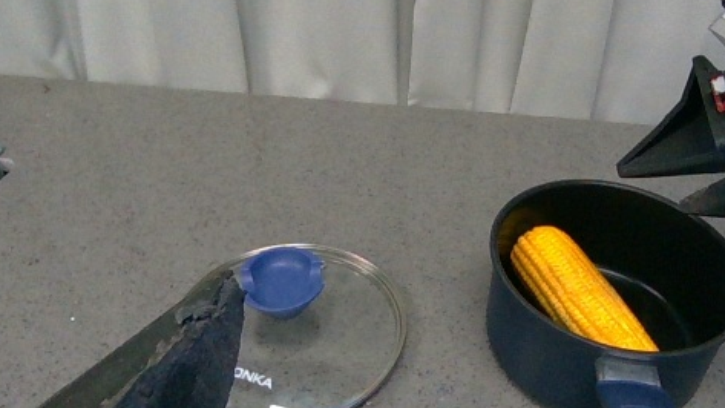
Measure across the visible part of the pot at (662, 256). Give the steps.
True span: about 13.1 cm
Edge pixels: (490, 336), (704, 374)
Apparent span = sqrt((704 - 490)^2 + (374 - 336)^2) = 217 px
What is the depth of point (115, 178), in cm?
58.4
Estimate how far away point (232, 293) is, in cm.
9.3
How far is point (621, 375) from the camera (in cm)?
31.2
